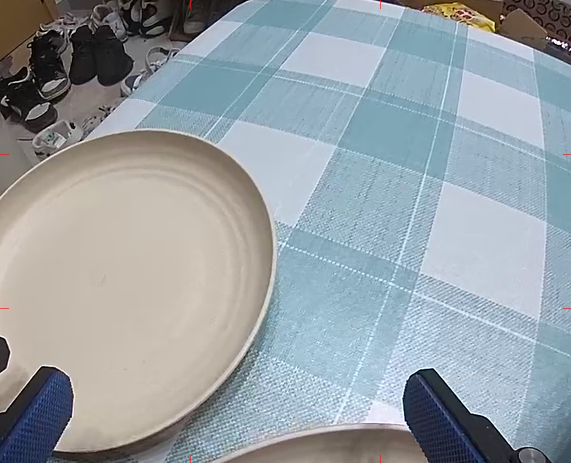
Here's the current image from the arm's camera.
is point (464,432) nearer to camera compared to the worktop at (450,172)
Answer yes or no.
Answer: Yes.
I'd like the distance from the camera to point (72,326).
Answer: Roughly 19.5 cm.
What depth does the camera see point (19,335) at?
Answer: Roughly 19.0 cm.
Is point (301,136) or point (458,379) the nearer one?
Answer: Point (458,379).
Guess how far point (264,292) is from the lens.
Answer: Roughly 18.3 cm.
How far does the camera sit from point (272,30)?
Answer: Roughly 37.4 cm.
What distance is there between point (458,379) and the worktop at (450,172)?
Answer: Roughly 13.7 cm.
